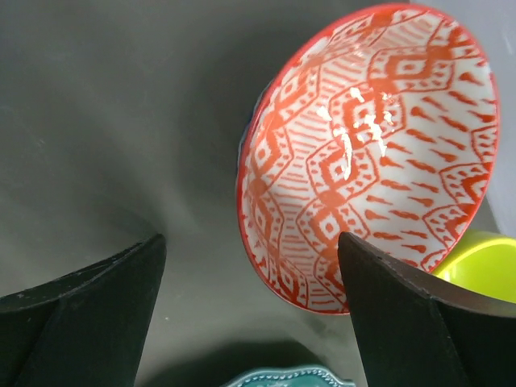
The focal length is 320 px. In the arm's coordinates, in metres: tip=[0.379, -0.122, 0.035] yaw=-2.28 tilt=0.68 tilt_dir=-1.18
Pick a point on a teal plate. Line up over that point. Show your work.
Teal plate: at (301, 372)
Where the gripper would land: (250, 239)
Offset right in the image ≈ 0.033 m
Offset up in the image ≈ -0.090 m
Image right, in the arm's axes = (cos(yaw), sin(yaw)) = (cos(-2.28), sin(-2.28)) = (-0.651, -0.759)
Image up, in the arm's axes = (-sin(yaw), cos(yaw)) = (0.759, -0.651)
Move = offset right × image right + offset up × image up = 0.033 × (-0.651, -0.759) + (-0.090) × (0.759, -0.651) = (-0.090, 0.034) m
New position = tip + move = (0.379, -0.122) + (-0.090, 0.034) = (0.289, -0.088) m
Length of the move = √((-0.090)² + 0.034²) = 0.096 m
Lined up before moving (within 0.02 m)? 0.096 ≥ 0.02, so no
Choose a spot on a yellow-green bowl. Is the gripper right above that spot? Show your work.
Yellow-green bowl: at (479, 265)
Where the gripper would land: (250, 239)
Offset right in the image ≈ 0.148 m
Offset up in the image ≈ -0.034 m
Image right, in the arm's axes = (cos(yaw), sin(yaw)) = (cos(-2.28), sin(-2.28)) = (-0.651, -0.759)
Image up, in the arm's axes = (-sin(yaw), cos(yaw)) = (0.759, -0.651)
Move = offset right × image right + offset up × image up = 0.148 × (-0.651, -0.759) + (-0.034) × (0.759, -0.651) = (-0.122, -0.090) m
New position = tip + move = (0.379, -0.122) + (-0.122, -0.090) = (0.257, -0.212) m
Length of the move = √((-0.122)² + (-0.090)²) = 0.152 m
Lined up (within 0.02 m)? 0.152 ≥ 0.02, so no
